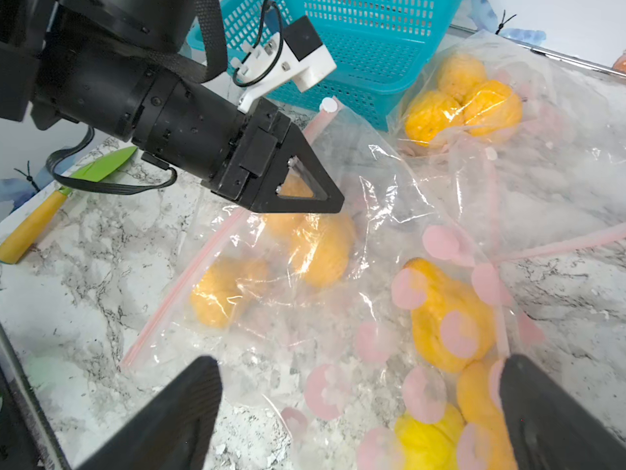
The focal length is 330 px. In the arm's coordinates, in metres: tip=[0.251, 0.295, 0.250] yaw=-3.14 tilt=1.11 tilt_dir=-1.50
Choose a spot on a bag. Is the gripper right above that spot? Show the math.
Bag: pixel (547, 176)
Where the gripper would land: (389, 427)
Error right in the picture ~ 0.200 m
Error up in the picture ~ 0.232 m
Picture right, in the arm's axes = (cos(yaw), sin(yaw)) = (cos(-3.14), sin(-3.14)) = (-1.000, -0.002)
Picture up, in the arm's axes = (-sin(yaw), cos(yaw)) = (0.002, -1.000)
Move = error right * picture right + error up * picture up = 0.200 * (-1.000, -0.002) + 0.232 * (0.002, -1.000) = (-0.200, -0.232) m
Target = tip + move = (0.251, 0.295) + (-0.200, -0.232) = (0.051, 0.063) m
Length of the move = sqrt((-0.200)**2 + (-0.232)**2) = 0.306 m
Lined up (within 0.02 m)? 0.306 >= 0.02, so no
